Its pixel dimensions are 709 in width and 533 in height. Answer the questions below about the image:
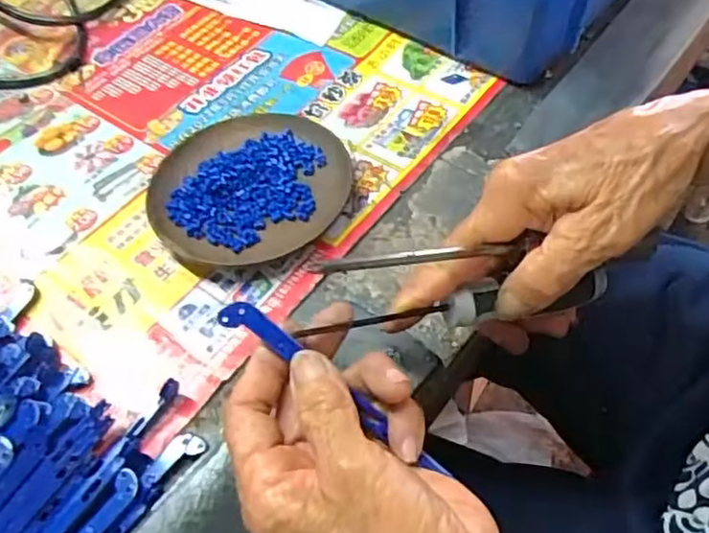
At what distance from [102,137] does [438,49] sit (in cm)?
23.9

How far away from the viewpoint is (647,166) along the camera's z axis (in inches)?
9.26

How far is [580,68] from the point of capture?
422 mm

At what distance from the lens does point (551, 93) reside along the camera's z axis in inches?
16.25

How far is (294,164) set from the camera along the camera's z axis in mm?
384

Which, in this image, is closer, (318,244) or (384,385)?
(384,385)

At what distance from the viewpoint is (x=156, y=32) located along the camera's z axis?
0.497 m

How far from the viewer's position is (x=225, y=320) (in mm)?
250

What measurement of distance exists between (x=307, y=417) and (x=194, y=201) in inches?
7.29

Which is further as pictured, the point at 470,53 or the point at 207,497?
the point at 470,53

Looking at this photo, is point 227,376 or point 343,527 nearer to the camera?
point 343,527

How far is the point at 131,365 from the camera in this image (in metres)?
0.323

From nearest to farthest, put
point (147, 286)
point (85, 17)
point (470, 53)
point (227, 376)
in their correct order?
1. point (227, 376)
2. point (147, 286)
3. point (470, 53)
4. point (85, 17)

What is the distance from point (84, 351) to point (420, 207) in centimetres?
19.6

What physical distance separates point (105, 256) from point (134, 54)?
19.4 cm

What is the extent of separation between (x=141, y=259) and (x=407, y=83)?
21.1cm

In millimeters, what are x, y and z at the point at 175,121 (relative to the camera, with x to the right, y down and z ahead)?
(-121, -98, 432)

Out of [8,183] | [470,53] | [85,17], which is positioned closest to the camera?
[8,183]

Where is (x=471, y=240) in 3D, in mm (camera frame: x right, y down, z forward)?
(47, -10, 254)

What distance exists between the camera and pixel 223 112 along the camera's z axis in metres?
0.430

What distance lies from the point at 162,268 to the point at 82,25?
0.875ft

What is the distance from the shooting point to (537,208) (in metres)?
0.246

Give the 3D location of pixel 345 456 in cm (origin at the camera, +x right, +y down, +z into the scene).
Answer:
(-0.3, 6.1, 20.5)
